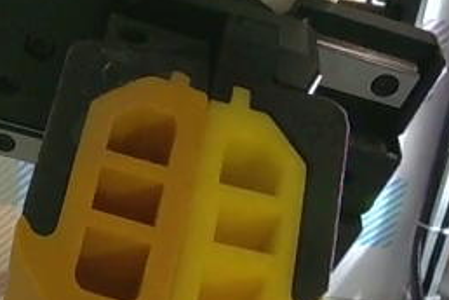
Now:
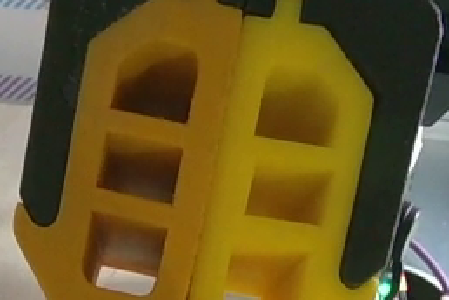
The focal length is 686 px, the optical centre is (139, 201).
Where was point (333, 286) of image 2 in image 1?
moved
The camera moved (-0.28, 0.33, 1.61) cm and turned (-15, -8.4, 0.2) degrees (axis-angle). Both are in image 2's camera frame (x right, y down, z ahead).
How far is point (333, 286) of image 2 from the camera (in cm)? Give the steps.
Same point in image 1: it moved, so can't triangulate
Depth by eye ≈ 9.2 cm
